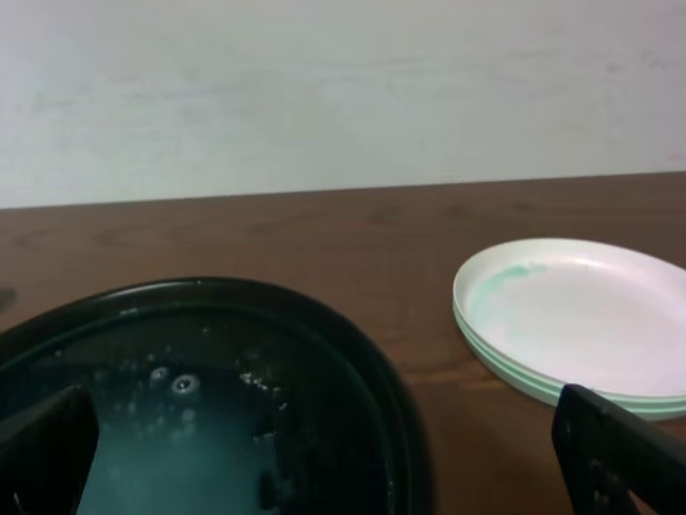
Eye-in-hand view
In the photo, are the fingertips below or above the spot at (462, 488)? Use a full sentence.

The fingertips appear above the spot at (462, 488) in the photo.

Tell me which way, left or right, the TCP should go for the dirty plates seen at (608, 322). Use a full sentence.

With the gripper as reference, the dirty plates seen at (608, 322) sit to the right.

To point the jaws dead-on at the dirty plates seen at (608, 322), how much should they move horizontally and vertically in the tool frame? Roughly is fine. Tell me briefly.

Shift 21 centimetres to the right and 11 centimetres down.

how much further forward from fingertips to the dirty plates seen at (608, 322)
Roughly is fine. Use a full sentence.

Only counting the approach direction, the dirty plates seen at (608, 322) are forward of the fingertip plane by 22 centimetres.

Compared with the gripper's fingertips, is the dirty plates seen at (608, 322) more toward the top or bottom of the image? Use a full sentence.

The dirty plates seen at (608, 322) is closer to the top edge than the gripper's fingertips.

